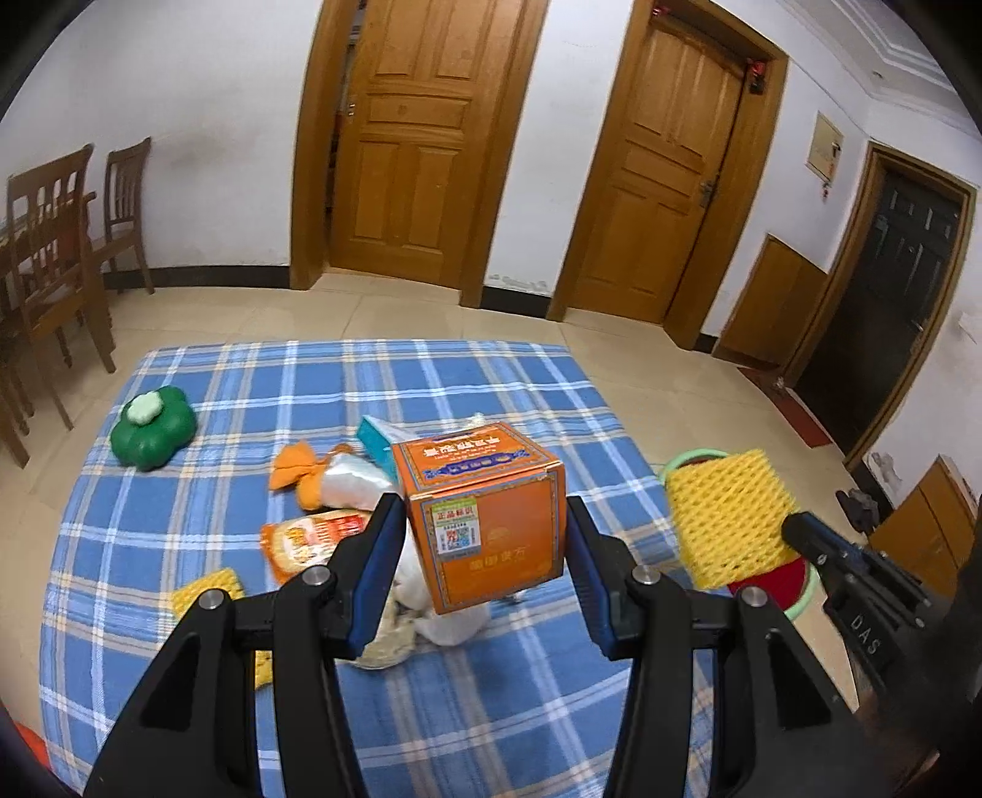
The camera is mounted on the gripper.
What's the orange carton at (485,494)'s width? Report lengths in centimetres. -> around 4.4 centimetres
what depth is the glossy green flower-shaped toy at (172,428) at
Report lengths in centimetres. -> around 24.1 centimetres
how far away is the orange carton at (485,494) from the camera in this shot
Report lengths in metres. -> around 0.099 metres
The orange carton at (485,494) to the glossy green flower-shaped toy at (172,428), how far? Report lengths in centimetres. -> around 30.6 centimetres
